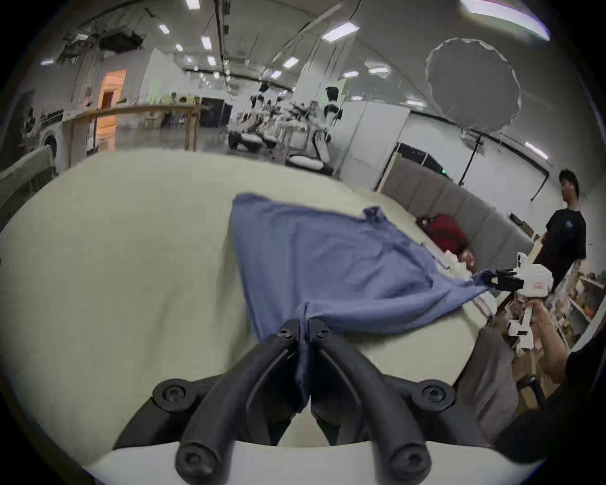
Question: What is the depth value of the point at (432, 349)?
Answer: About 22.3 cm.

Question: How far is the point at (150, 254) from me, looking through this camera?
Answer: 20.8 cm.

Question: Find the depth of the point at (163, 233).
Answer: Close to 25.3 cm.

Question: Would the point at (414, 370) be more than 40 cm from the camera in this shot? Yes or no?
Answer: No.

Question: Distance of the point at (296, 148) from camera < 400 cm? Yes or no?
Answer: No.

